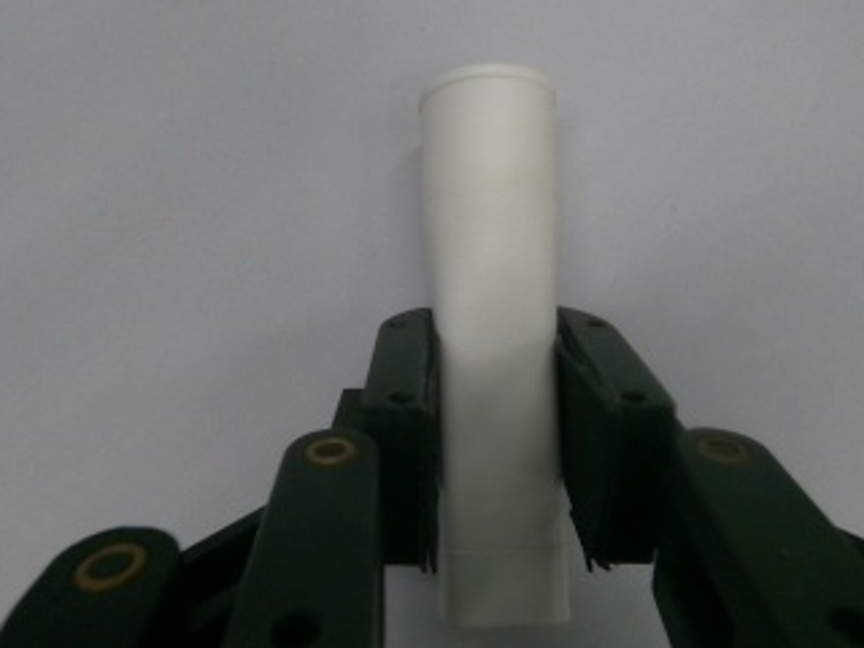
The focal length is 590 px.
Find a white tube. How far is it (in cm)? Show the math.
Location: (492, 336)
Edges: (442, 347), (553, 344)
Apparent size = sqrt((553 - 442)^2 + (347 - 344)^2) = 111 px
Real size ≈ 1.5 cm
Distance = focal length * real size / apparent size = 590 * 1.5 / 111 = 8.0 cm
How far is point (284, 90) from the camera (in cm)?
12.1
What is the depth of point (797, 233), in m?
0.115
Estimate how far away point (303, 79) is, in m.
0.122
